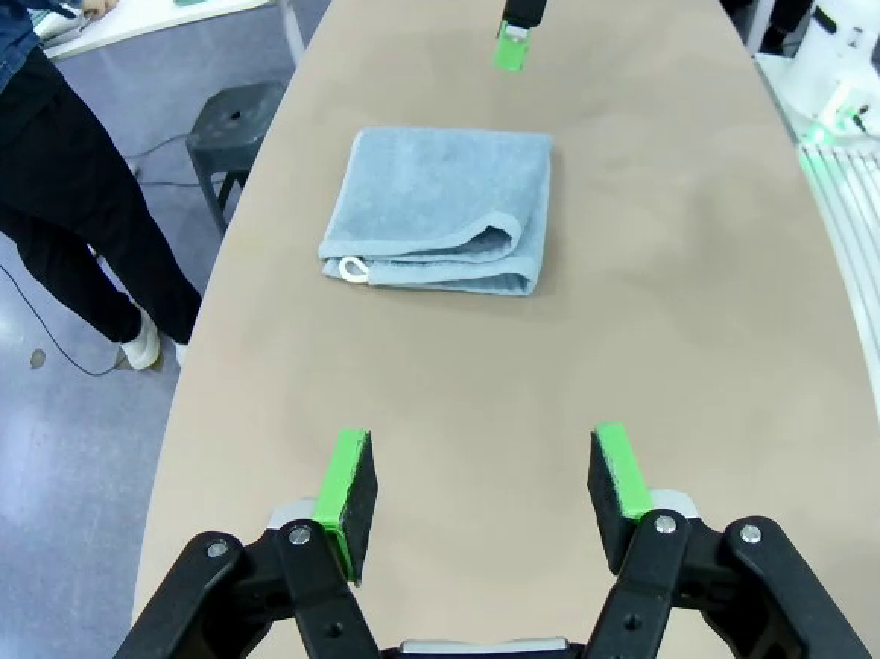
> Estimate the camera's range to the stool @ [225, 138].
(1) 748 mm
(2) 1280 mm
2
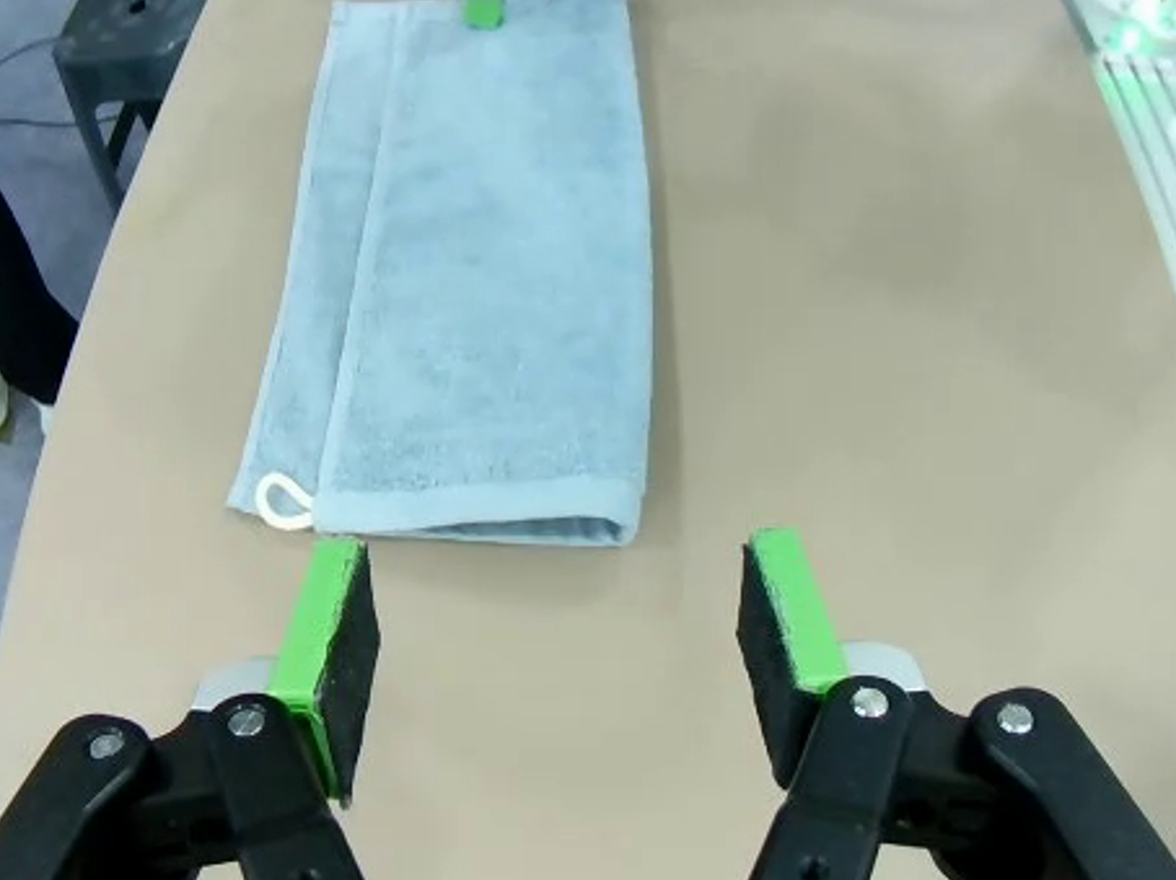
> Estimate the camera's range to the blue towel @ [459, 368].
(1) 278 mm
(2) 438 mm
2
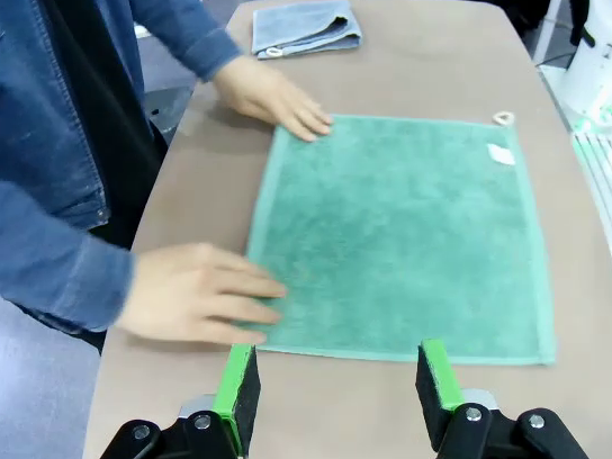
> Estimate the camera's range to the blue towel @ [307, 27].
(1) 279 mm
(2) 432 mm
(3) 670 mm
3
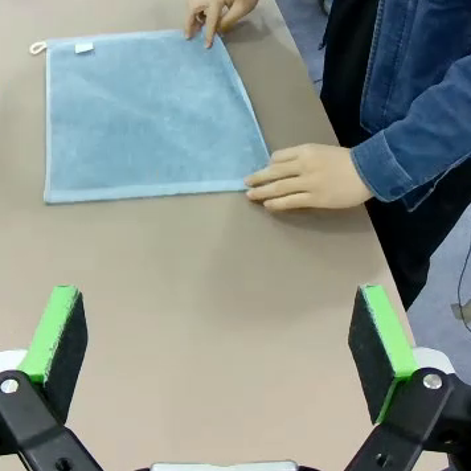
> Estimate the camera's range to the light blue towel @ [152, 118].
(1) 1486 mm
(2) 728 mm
2
